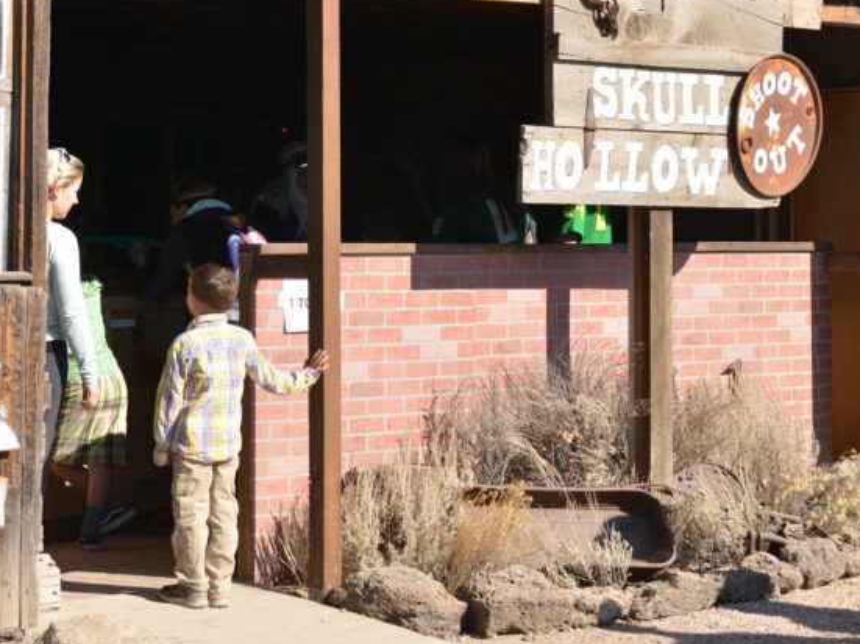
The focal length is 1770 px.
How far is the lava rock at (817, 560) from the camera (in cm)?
842.2
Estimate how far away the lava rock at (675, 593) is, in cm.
778.5
